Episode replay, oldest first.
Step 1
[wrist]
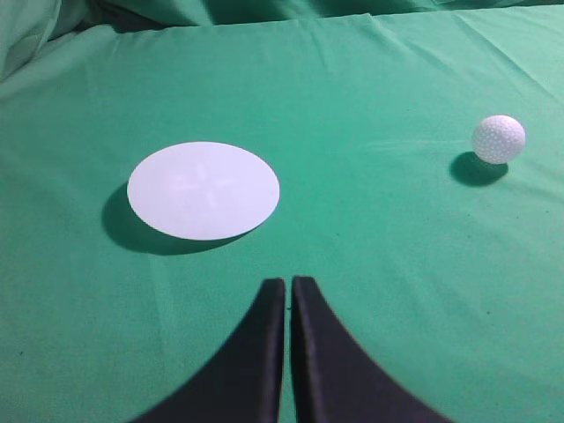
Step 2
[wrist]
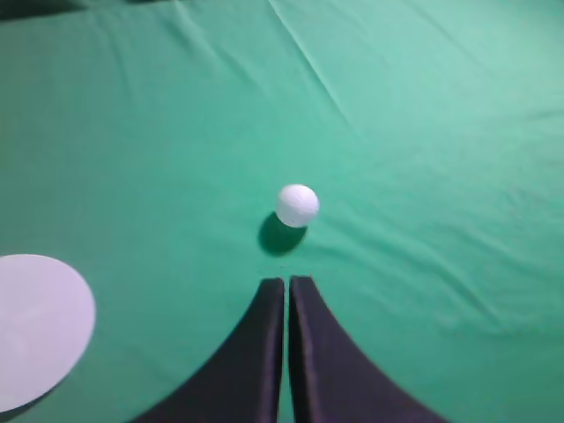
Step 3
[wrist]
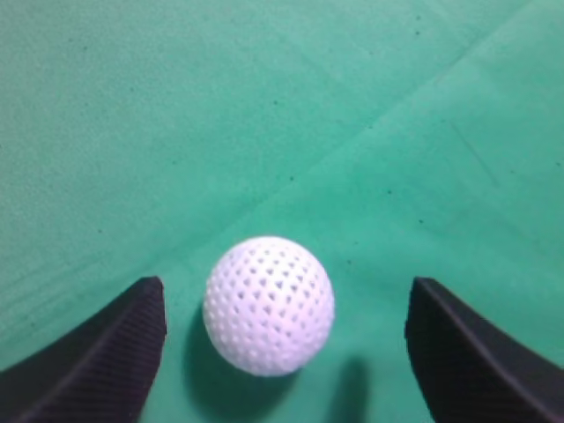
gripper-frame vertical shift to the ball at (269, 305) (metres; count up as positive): +0.002
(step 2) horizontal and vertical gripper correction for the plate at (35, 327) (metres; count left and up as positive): +0.192, -0.141
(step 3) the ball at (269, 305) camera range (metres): 0.120
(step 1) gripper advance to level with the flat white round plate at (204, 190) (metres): 0.227
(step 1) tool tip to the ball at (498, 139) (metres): 0.298
